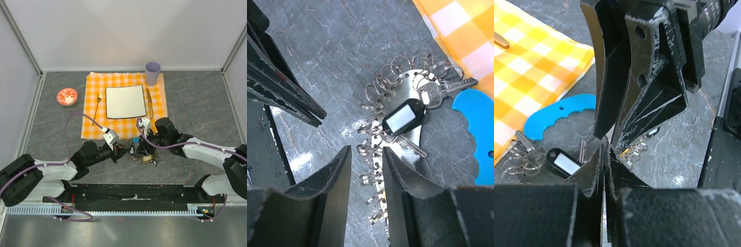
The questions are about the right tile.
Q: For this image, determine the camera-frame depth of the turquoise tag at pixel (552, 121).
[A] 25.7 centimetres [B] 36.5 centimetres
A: [A]
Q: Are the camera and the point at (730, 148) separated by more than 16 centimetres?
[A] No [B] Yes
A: [B]
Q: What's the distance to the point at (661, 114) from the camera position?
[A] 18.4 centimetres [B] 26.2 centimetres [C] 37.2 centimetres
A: [A]
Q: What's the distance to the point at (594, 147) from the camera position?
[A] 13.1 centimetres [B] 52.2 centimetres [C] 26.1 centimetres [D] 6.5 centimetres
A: [C]
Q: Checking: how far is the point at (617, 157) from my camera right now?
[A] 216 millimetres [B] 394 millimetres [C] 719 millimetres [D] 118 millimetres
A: [D]
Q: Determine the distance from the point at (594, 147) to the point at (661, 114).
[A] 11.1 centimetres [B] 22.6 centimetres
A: [A]
